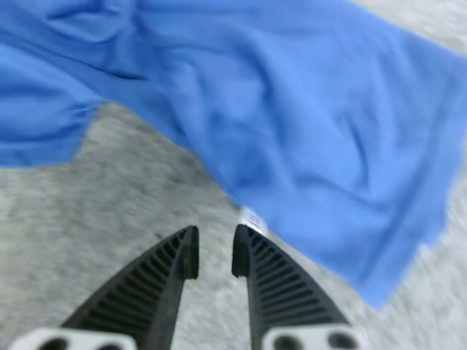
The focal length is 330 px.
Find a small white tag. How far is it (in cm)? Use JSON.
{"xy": [249, 218], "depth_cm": 19.1}
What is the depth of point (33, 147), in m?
0.195
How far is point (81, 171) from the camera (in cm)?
19.4
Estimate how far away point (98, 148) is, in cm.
19.9
